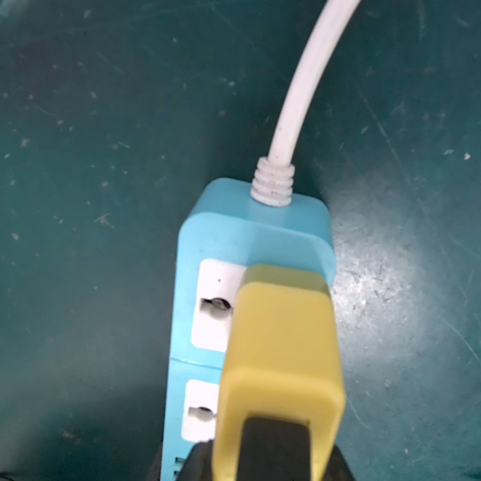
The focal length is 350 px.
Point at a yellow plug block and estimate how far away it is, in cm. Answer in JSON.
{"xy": [283, 372], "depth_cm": 7.4}
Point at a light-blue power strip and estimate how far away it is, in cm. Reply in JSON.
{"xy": [237, 233], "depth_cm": 9.8}
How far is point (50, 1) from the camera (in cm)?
11.4
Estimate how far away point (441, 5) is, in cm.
10.3
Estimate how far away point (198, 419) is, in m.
0.126
